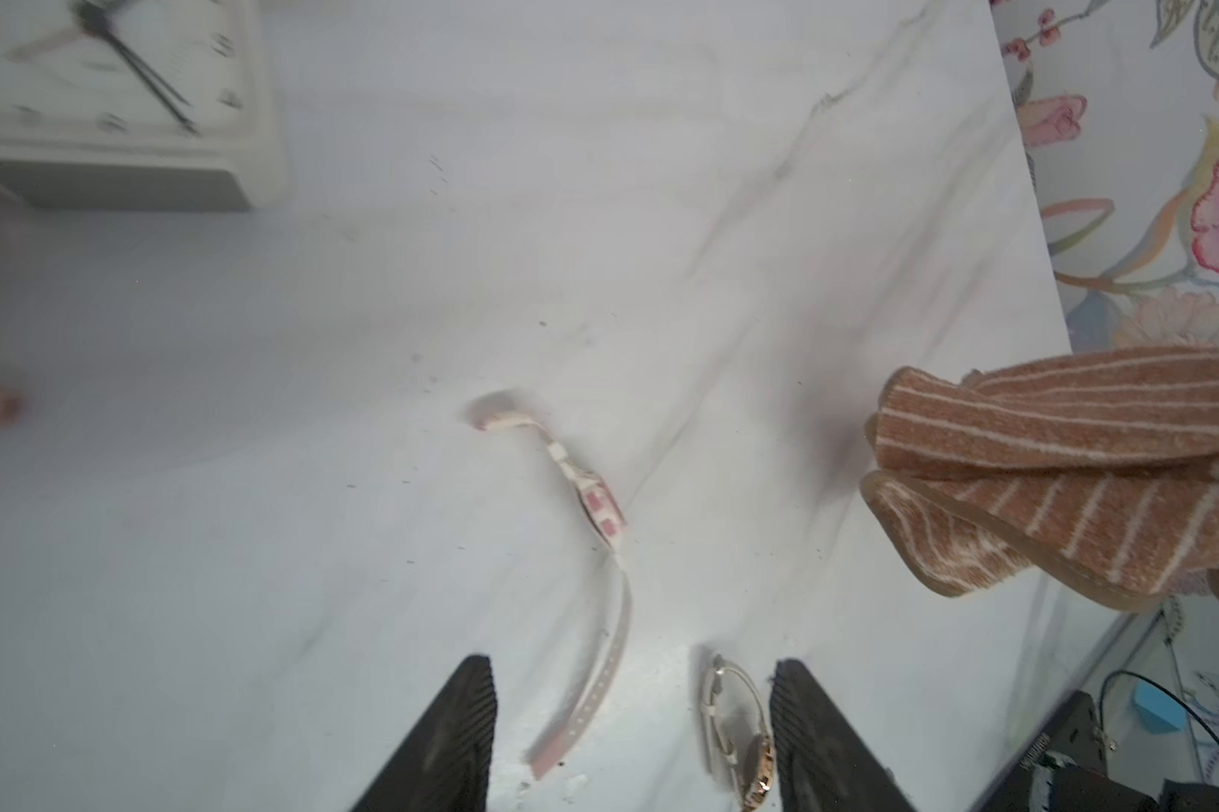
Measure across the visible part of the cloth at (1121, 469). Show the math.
Real span ≈ 10.4 cm
Edges: (1118, 608), (1125, 349)
Span in pixels = √((1125 − 1118)² + (608 − 349)²) = 259 px
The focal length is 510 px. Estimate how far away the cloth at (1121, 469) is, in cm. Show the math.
Depth = focal length × real span / span in pixels = 510 × 10.4 / 259 = 20.5 cm
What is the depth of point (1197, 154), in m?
0.463
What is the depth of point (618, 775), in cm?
23.6
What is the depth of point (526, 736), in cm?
21.7
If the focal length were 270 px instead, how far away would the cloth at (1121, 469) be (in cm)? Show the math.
Depth = focal length × real span / span in pixels = 270 × 10.4 / 259 = 10.8 cm
